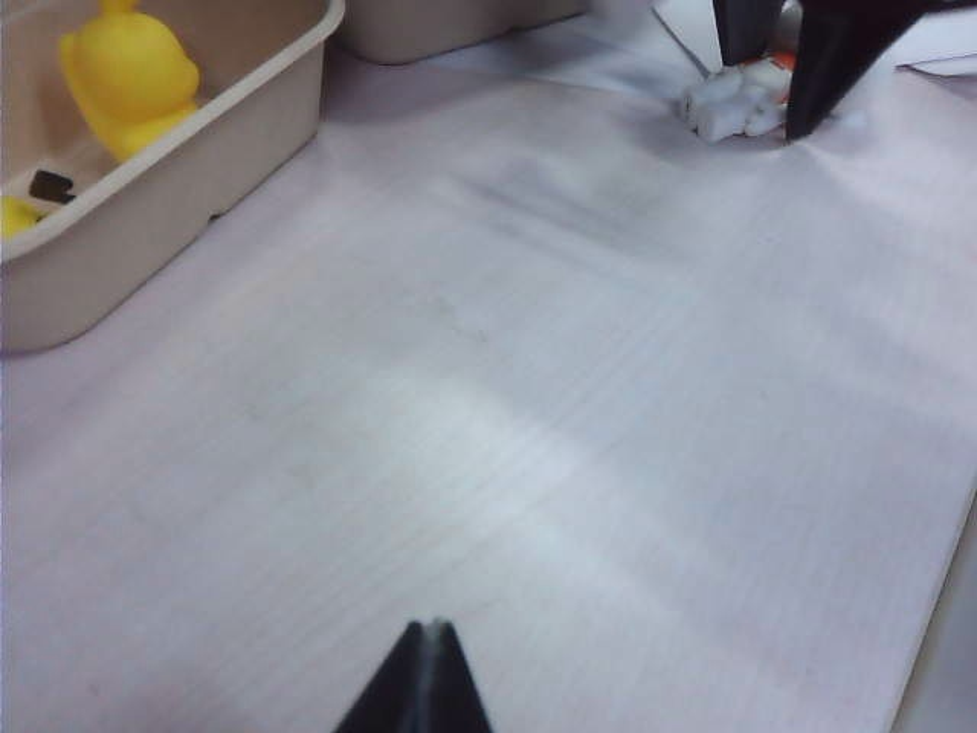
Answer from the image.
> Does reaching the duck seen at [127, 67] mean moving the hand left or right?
In the photo, the duck seen at [127, 67] is found to the left of the gripper.
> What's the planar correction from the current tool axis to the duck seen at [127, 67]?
Aligning the claw with the duck seen at [127, 67] in the gripper's frame takes 0.115 meters to the left and 0.055 meters up.
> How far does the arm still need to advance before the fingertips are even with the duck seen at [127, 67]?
The axial distance from the jaws to the duck seen at [127, 67] is 0.181 meters.
